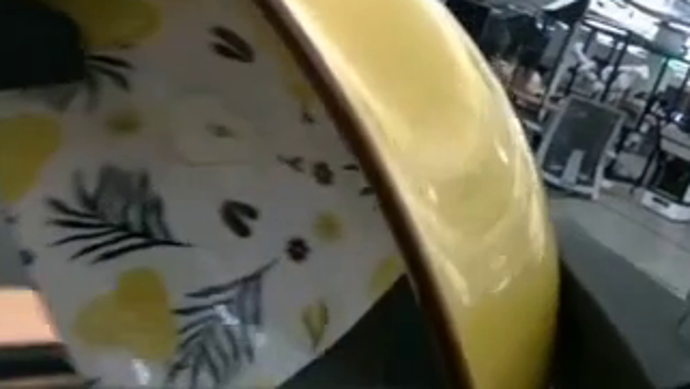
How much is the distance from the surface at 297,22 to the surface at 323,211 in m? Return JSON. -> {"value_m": 0.079}
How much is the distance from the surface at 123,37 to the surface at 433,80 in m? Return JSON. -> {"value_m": 0.078}
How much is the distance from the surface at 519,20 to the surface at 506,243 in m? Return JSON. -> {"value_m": 4.825}
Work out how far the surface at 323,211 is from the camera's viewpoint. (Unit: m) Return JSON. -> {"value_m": 0.143}
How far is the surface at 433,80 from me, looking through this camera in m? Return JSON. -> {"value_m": 0.075}
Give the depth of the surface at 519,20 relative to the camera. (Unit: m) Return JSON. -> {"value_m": 4.599}
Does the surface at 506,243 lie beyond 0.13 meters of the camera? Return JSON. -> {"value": false}
